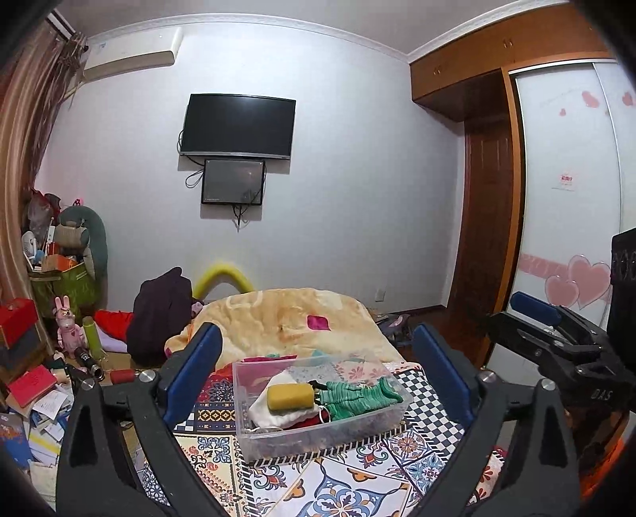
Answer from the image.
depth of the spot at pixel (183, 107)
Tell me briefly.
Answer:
The spot at pixel (183, 107) sits about 1.24 meters away.
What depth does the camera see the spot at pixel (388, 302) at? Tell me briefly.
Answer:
It's 2.15 meters away.
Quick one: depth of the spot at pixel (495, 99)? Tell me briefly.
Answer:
The depth is 1.27 meters.
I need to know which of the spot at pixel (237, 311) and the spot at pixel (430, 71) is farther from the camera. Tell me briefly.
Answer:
The more distant is the spot at pixel (430, 71).
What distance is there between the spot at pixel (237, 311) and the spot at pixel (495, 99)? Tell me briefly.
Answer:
That's roughly 2.32 meters.
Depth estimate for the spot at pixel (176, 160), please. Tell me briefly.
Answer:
Estimated at 1.32 meters.
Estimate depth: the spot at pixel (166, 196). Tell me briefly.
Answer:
I'd estimate 1.35 meters.
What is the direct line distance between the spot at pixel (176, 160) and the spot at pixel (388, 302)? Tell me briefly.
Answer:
They're about 2.06 meters apart.
